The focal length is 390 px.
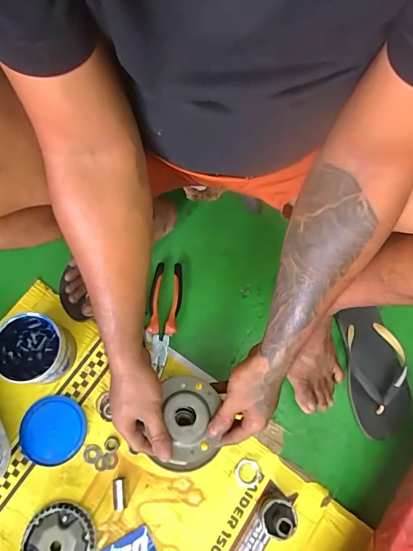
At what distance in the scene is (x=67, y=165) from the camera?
33.4 cm

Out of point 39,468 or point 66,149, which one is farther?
point 39,468

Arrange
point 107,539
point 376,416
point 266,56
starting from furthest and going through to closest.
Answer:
point 376,416
point 107,539
point 266,56

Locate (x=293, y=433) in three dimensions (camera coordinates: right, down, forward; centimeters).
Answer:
(14.4, 26.0, 64.5)

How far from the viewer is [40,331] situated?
622mm

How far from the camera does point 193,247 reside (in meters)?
0.725

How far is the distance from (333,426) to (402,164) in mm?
479

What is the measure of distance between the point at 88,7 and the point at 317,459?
0.661 meters

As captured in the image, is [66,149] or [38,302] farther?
[38,302]

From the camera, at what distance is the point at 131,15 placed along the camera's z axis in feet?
0.794

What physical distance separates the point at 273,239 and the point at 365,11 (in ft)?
1.714

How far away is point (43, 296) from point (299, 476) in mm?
523

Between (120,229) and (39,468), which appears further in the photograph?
(39,468)

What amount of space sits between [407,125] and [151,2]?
19.9cm

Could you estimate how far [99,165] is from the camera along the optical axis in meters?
0.339

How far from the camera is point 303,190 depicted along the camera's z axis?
0.399 meters

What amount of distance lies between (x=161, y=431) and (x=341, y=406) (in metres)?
0.345

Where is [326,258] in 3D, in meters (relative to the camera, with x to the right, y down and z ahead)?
(0.118, -0.016, 0.385)

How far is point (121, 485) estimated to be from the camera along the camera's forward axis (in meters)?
0.590

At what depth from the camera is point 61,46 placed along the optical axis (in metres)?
0.254

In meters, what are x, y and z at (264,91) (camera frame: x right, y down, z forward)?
(0.044, -0.140, 0.297)

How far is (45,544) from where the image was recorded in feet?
1.816

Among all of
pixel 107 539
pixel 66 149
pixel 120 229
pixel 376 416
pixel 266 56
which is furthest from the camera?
pixel 376 416
